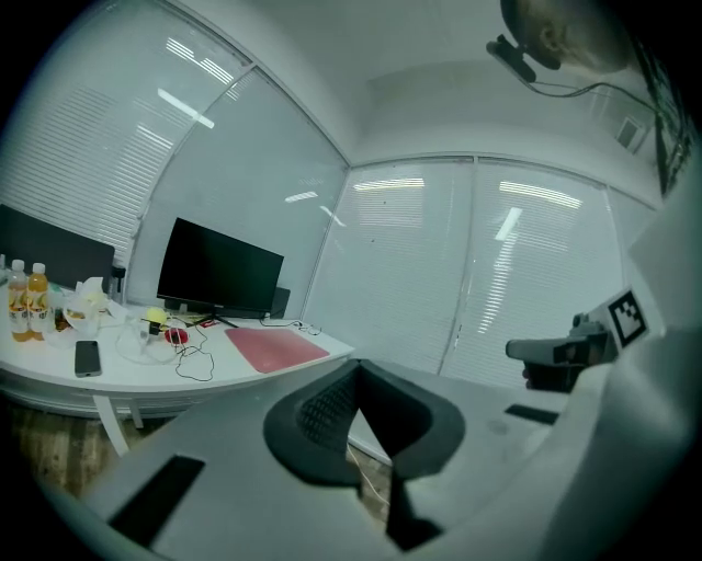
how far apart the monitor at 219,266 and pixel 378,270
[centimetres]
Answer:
98.2
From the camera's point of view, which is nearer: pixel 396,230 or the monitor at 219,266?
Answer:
monitor at 219,266
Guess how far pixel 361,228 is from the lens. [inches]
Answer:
52.7
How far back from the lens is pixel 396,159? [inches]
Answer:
51.0
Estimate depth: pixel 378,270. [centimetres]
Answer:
118.9
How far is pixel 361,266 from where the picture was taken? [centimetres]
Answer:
126.4
